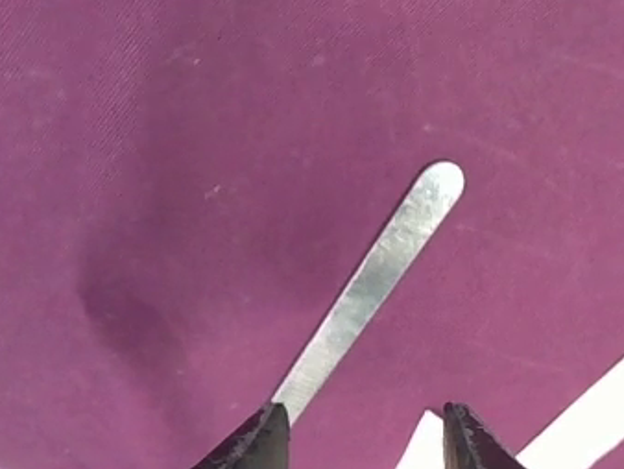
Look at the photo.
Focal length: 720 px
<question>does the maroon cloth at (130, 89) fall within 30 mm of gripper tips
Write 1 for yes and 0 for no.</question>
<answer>0</answer>
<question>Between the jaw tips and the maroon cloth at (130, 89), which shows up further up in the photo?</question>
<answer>the maroon cloth at (130, 89)</answer>
